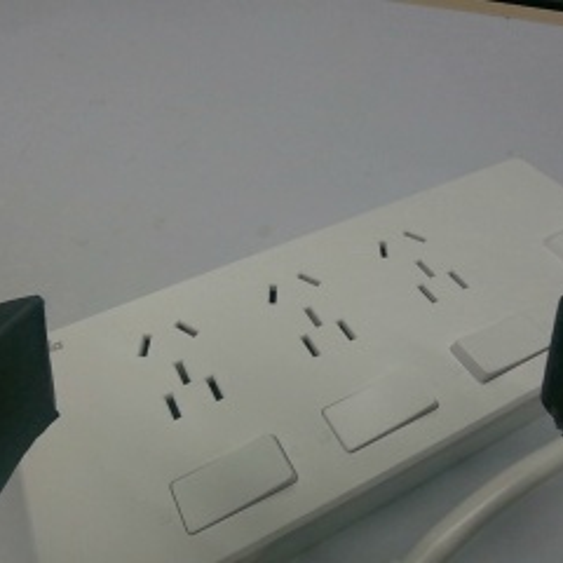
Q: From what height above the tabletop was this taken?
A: 6.1 inches
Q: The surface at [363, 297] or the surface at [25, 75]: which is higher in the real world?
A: the surface at [363, 297]
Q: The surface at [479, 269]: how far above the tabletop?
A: 1.0 inches
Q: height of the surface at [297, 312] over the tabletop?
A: 0.9 inches
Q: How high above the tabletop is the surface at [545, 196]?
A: 1.0 inches
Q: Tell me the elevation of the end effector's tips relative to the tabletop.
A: 2.6 inches
